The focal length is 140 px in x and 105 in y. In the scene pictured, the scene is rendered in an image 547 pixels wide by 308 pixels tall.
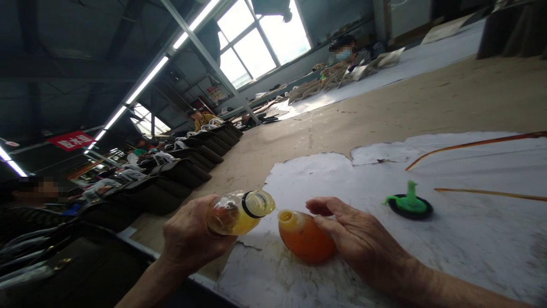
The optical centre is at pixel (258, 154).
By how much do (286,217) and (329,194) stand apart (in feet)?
0.45

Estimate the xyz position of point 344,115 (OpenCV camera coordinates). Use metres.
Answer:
(0.345, -0.208, 0.553)

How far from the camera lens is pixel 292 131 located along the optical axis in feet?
2.13

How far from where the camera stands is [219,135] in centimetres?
80.6

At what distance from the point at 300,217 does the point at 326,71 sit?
6.584ft

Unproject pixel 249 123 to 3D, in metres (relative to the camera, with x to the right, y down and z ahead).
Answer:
(-0.073, -0.327, 1.095)

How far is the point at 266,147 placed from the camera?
63.5 cm

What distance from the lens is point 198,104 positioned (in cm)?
605.1

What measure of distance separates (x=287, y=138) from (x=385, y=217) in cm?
47.4

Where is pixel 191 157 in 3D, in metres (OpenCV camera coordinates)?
(-0.318, 0.020, 0.651)

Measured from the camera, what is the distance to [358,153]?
13.00 inches

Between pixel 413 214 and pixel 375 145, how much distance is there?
0.22 meters

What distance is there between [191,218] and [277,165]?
1.046ft

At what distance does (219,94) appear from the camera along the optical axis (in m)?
5.39

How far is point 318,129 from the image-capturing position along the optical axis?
0.56 m

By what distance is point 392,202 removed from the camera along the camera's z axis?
194mm

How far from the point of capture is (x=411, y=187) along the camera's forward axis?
155 mm

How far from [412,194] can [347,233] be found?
107mm
